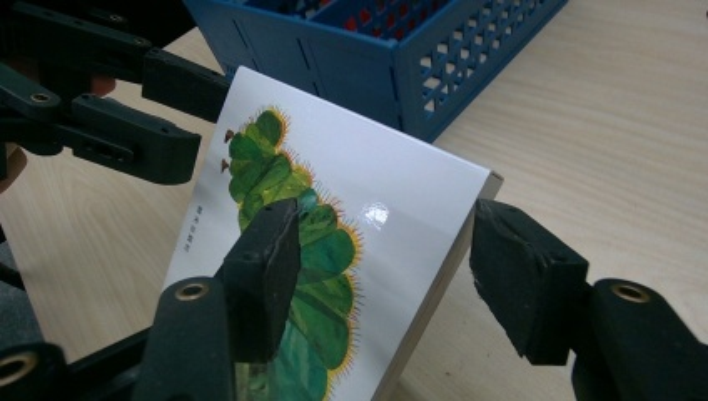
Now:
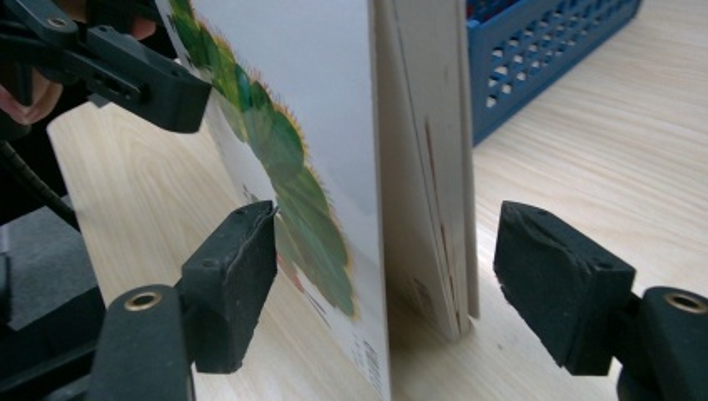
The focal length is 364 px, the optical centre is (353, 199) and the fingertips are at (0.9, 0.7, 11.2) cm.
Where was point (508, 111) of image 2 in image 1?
[449, 115]
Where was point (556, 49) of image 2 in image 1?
[491, 46]
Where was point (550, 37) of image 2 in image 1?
[481, 38]
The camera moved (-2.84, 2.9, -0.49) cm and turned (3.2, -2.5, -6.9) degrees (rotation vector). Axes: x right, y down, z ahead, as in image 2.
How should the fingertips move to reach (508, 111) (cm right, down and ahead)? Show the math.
Same point in image 1: (449, 115)
Lens distortion: small
With the camera's turn undone = (449, 115) rotated by (-3.2, 2.5, 6.9) degrees = (473, 148)
Shift in y = 148 - 111 = 37 px
Pixels from centre = 148 - 199 = -51 px
Depth = (focal length · move down - pixels from centre · move ahead) / shift = (364 · 2.9 - (-51) · (-0.49)) / 37 = (1055.6 - 24.99) / 37 = 1030.61 / 37 = 27.9 cm
Right of the camera ≈ 12.0 cm
Down from the camera ≈ -6.9 cm
From the fingertips = (right, down, depth) - fingertips = (12.0, -6.9, 27.9) - (0.9, 0.7, 11.2) = (11.1, -7.6, 16.7) cm
Would the fingertips close on that exact spot? no
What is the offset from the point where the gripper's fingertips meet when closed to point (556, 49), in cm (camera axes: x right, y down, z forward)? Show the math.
Same point in image 1: (491, 46)
Lens distortion: small
With the camera's turn undone = (491, 46) rotated by (-3.2, 2.5, 6.9) degrees = (523, 85)
Shift in y = 85 - 49 = 36 px
Pixels from centre = 85 - 199 = -114 px
Depth = (focal length · move down - pixels from centre · move ahead) / shift = (364 · 2.9 - (-114) · (-0.49)) / 36 = (1055.6 - 55.86) / 36 = 999.74 / 36 = 27.8 cm
Right of the camera ≈ 15.7 cm
Down from the camera ≈ -11.6 cm
From the fingertips = (right, down, depth) - fingertips = (15.7, -11.6, 27.8) - (0.9, 0.7, 11.2) = (14.8, -12.3, 16.6) cm
Would the fingertips close on that exact spot? no
